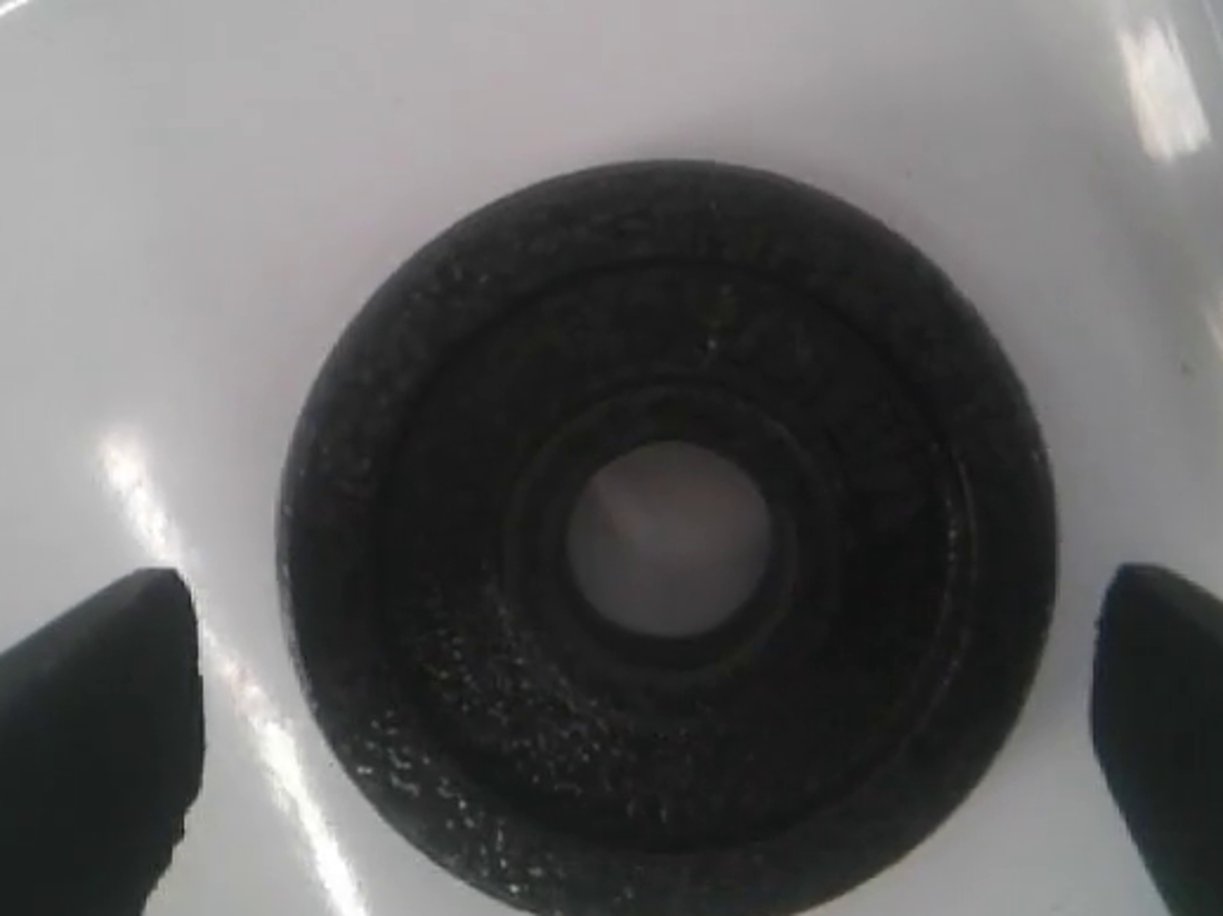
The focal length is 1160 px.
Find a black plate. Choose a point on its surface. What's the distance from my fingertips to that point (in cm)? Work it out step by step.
Where the fingertips would meet: at (651, 649), depth ≈ 12.0 cm
Black plate: at (669, 546), depth ≈ 15.0 cm
Forward = object depth - fingertip depth = 15.0 - 12.0 = 3.0 cm
Right of the fingertips ≈ 0.3 cm
Down from the fingertips ≈ -0.5 cm
Distance = √(forward² + right² + down²) = √(3.0² + 0.3² + (-0.5)²) = 3.1 cm
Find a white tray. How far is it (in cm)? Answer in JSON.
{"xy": [357, 109], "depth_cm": 16.1}
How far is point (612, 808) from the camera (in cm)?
14.2
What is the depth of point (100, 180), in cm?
16.1
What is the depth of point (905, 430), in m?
0.14
